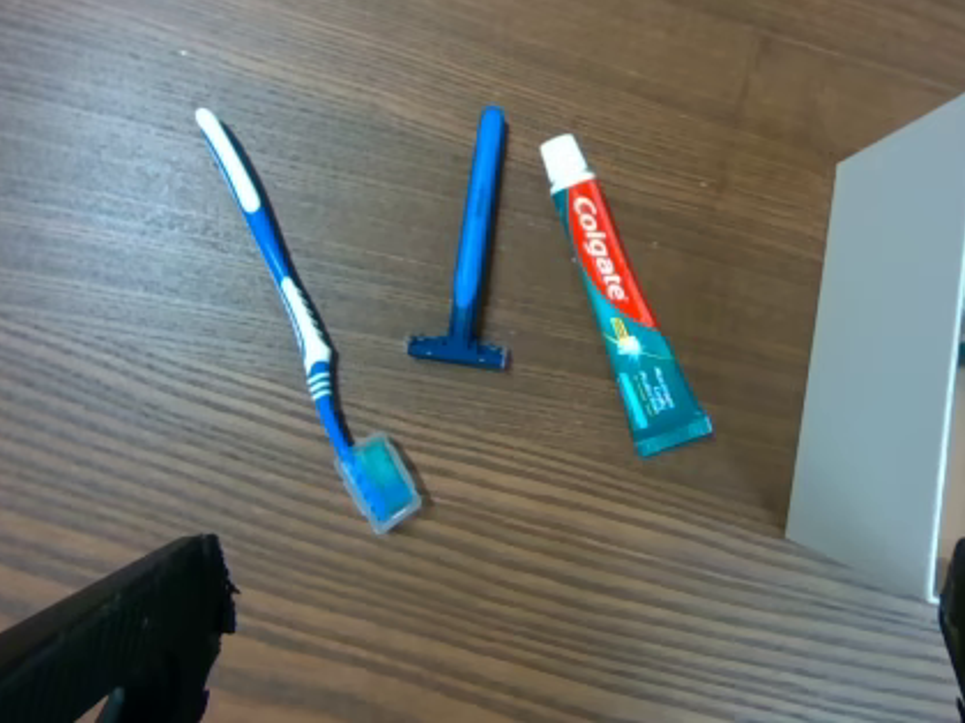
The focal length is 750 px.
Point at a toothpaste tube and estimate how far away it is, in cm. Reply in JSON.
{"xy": [666, 415], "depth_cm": 32.8}
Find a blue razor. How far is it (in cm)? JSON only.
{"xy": [457, 346], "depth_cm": 31.6}
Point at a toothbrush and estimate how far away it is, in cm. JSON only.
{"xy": [369, 466], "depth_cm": 30.3}
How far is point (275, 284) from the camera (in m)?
0.313
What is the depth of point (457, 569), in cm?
31.6
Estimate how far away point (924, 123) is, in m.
0.301
